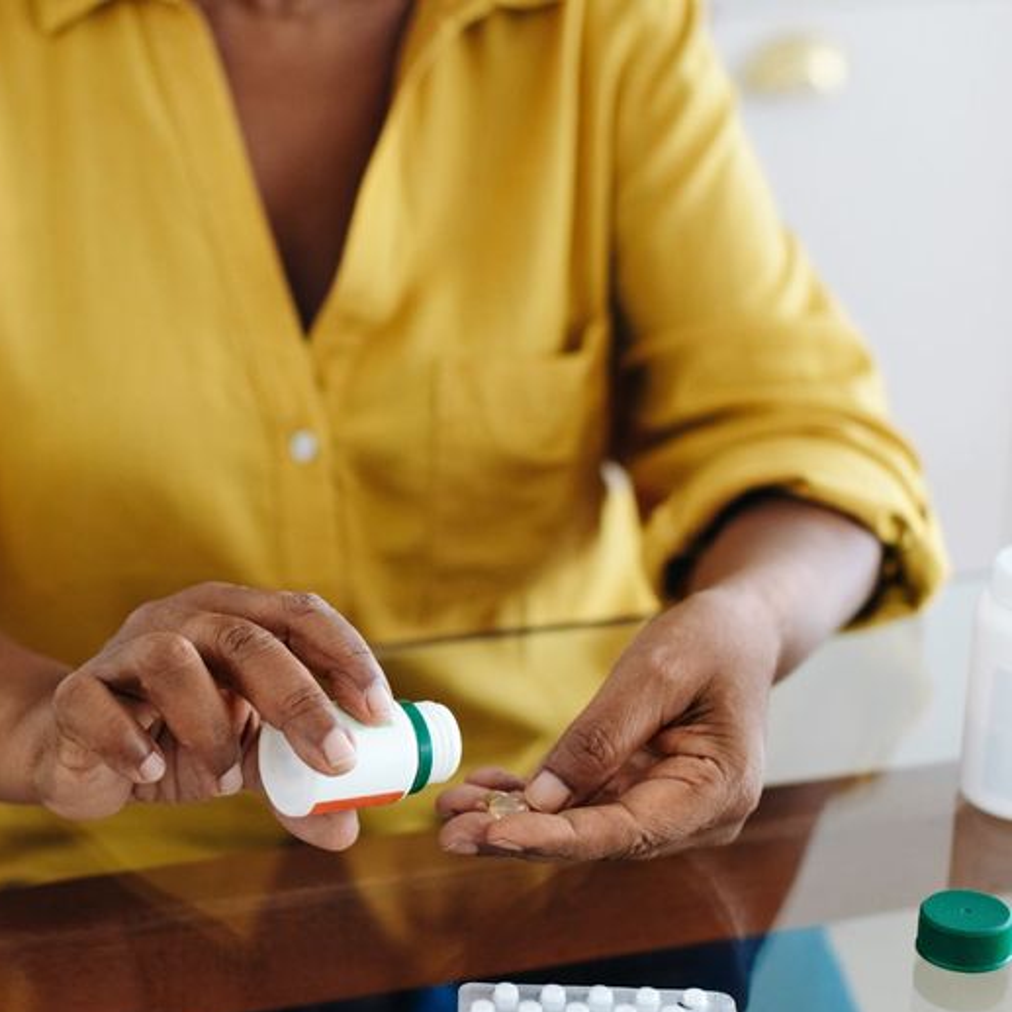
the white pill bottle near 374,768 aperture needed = 34 millimeters
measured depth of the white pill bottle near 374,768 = 904 millimeters
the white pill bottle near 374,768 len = 68 millimeters
